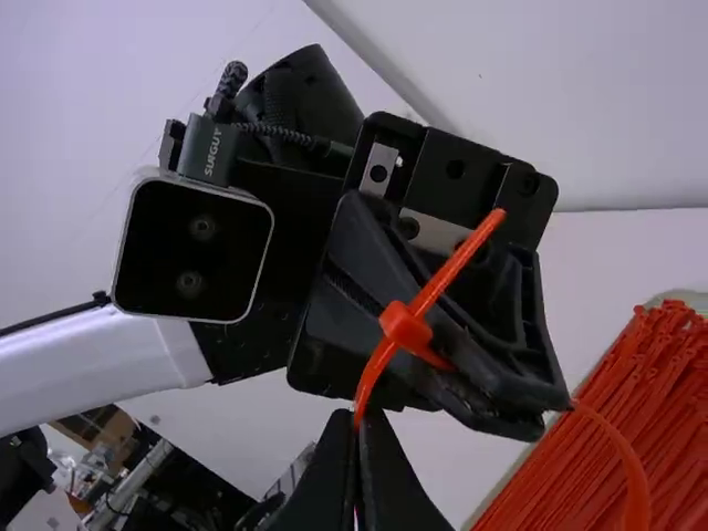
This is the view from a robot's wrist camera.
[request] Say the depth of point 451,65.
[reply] The camera is 68.0 centimetres from point 451,65.
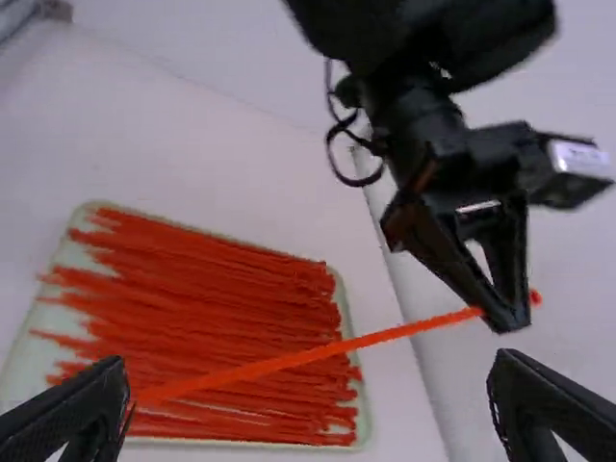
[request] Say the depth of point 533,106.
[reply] The camera is 55.1 centimetres from point 533,106.
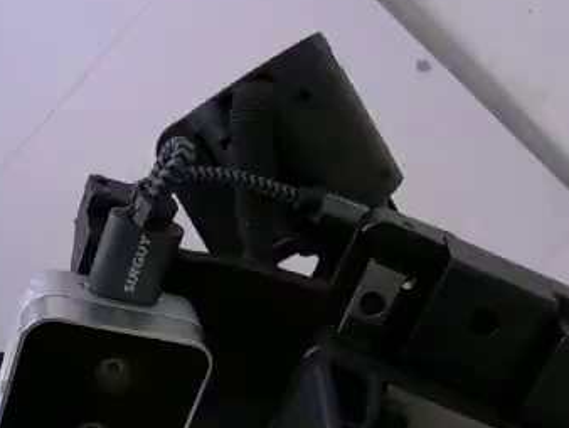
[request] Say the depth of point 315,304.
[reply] The camera is 16.3 centimetres from point 315,304.
